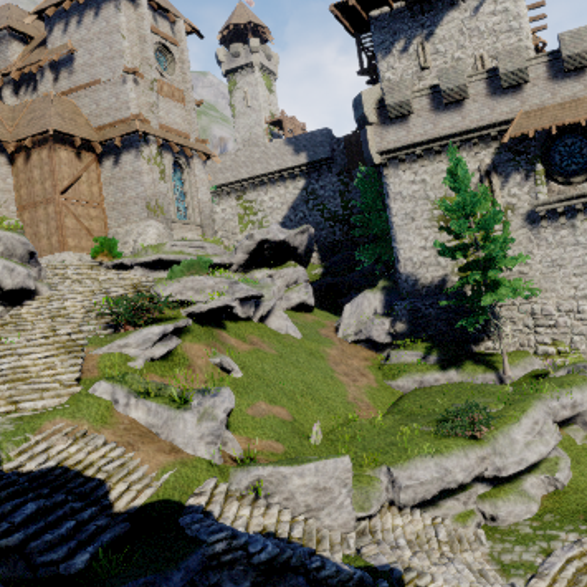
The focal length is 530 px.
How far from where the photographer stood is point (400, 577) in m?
11.6

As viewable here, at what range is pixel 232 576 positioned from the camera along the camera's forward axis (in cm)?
991

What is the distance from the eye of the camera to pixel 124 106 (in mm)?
32462

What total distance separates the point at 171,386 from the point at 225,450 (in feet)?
7.94

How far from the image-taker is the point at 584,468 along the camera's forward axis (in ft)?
55.7

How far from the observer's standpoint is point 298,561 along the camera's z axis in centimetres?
1051

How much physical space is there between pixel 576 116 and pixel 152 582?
24.2 m

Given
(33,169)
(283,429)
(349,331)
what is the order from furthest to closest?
(33,169)
(349,331)
(283,429)

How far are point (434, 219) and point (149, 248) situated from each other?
15.4m

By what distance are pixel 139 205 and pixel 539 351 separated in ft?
76.4

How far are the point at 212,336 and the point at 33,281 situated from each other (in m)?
7.15

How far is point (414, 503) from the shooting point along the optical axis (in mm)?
15228

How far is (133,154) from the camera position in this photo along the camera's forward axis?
32.2 m

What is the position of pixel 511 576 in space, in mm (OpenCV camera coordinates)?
(5602, 7230, 13068)

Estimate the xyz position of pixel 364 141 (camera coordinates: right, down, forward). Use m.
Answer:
(3.99, -8.39, 28.52)

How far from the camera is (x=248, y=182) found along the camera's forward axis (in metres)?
47.6

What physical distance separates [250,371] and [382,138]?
15.0m

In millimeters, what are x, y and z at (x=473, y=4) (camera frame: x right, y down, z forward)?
(11205, -18069, 30805)

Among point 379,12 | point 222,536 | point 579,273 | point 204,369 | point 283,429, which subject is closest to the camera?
point 222,536

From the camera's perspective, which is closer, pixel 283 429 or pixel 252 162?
pixel 283 429

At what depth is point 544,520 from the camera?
15.4m

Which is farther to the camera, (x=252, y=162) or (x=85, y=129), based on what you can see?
(x=252, y=162)

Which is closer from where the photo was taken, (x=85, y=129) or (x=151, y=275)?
(x=151, y=275)
